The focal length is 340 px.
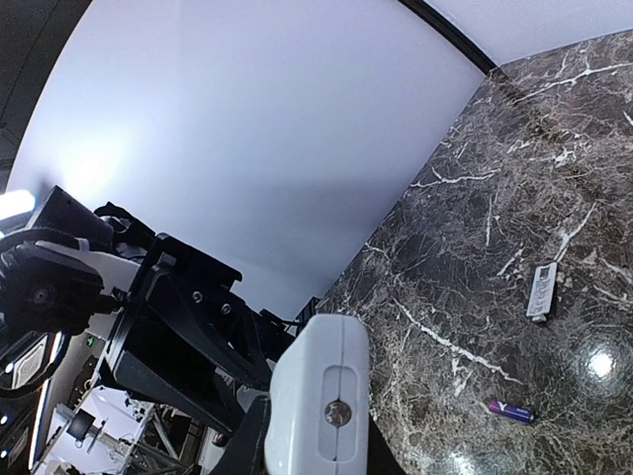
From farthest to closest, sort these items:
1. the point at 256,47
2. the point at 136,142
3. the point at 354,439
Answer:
1. the point at 136,142
2. the point at 256,47
3. the point at 354,439

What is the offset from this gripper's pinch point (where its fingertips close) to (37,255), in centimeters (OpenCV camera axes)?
(-11.5, -4.5, 1.8)

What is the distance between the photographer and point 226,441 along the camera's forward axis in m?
0.68

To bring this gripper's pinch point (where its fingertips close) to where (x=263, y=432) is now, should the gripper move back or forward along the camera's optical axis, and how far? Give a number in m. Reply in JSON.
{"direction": "back", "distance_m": 0.023}

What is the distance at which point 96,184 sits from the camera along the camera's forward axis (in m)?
0.73

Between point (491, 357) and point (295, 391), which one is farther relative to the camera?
point (491, 357)

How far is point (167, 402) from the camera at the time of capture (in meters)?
0.14

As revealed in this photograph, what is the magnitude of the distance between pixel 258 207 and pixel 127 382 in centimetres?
62.7

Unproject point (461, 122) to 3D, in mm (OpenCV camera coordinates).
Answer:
(326, -246, 639)

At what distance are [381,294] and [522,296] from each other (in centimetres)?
28.0

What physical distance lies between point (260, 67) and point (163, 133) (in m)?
0.27

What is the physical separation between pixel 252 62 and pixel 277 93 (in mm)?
92

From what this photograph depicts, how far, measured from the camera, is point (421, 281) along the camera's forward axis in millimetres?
448

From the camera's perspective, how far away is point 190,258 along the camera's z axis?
0.20 m

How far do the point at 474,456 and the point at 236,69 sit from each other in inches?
30.53

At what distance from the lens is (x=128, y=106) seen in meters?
0.68

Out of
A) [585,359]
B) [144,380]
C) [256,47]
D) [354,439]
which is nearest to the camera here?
[354,439]

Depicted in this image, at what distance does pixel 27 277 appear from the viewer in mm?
109

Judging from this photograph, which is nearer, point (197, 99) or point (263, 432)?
point (263, 432)

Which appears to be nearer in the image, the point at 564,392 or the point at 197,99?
the point at 564,392

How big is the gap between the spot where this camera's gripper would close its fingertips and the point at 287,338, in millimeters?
538

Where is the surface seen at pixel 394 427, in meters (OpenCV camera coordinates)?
(0.092, 0.200, 0.314)

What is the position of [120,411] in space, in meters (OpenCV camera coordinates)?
(-2.197, 2.027, 3.215)

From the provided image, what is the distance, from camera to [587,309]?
197 millimetres

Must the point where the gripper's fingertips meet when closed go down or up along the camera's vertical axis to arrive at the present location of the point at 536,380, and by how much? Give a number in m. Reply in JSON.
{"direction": "down", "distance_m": 0.058}

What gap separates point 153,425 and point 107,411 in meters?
0.55

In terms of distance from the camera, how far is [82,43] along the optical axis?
631 mm
